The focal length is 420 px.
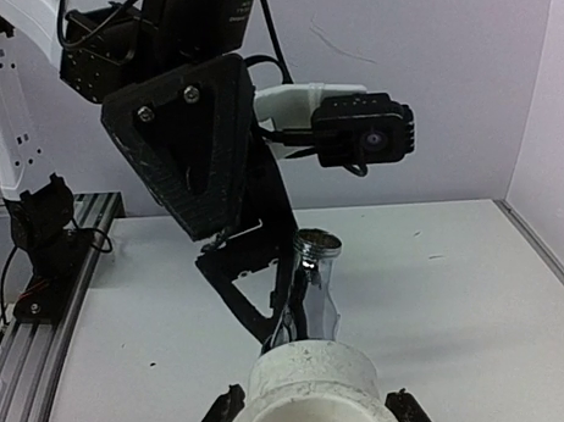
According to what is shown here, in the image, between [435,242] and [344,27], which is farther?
[435,242]

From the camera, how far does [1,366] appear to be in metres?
0.41

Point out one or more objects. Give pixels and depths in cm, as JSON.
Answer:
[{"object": "white elbow fitting", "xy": [313, 392], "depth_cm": 7.7}, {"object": "silver faucet", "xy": [313, 282], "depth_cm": 15.1}]

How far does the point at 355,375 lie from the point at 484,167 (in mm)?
754

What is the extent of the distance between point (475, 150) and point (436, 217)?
0.506 ft

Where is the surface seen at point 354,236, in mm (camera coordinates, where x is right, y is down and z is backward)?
(115, 40, -663)

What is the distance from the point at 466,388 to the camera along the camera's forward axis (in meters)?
0.41

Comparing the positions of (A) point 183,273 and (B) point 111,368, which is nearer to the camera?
(B) point 111,368

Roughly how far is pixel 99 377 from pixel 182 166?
15.04 inches

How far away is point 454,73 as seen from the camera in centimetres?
64.1

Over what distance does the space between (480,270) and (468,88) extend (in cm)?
31.3

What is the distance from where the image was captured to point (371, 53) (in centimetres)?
61.3

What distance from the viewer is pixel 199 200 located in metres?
0.15

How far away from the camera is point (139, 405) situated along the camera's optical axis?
405 mm

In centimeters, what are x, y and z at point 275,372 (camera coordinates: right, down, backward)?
(-0.2, 4.0, -10.0)

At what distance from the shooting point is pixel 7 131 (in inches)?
16.35

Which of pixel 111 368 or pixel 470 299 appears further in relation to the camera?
pixel 470 299

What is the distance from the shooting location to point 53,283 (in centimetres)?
52.5
